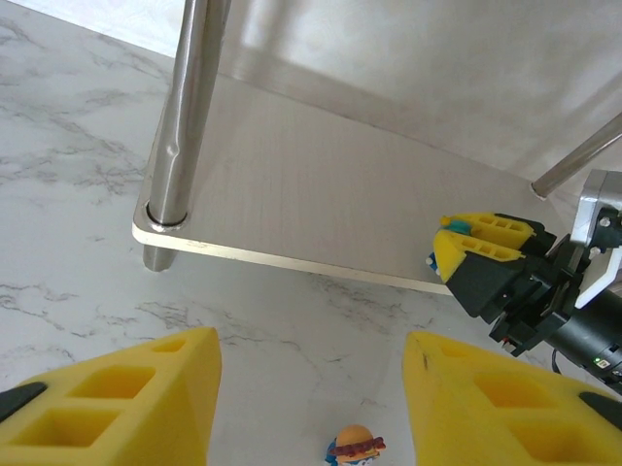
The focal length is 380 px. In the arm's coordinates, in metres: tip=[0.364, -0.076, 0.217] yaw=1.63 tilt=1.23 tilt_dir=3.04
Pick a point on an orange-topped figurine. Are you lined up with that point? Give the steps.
Orange-topped figurine: at (356, 448)
Spot straight below the gripper: (183, 460)
Error right in the picture ≈ 0.104 m
Error up in the picture ≈ 0.010 m
Picture right, in the arm's axes = (cos(yaw), sin(yaw)) = (cos(1.63), sin(1.63)) = (-0.059, 0.998)
Picture up, in the arm's axes = (-sin(yaw), cos(yaw)) = (-0.998, -0.059)
Move = error right × picture right + error up × picture up = 0.104 × (-0.059, 0.998) + 0.010 × (-0.998, -0.059) = (-0.016, 0.103) m
Target = tip + move = (0.364, -0.076) + (-0.016, 0.103) = (0.348, 0.027) m
Length of the move = √((-0.016)² + 0.103²) = 0.104 m
Lined up (within 0.02 m)? 0.104 ≥ 0.02, so no
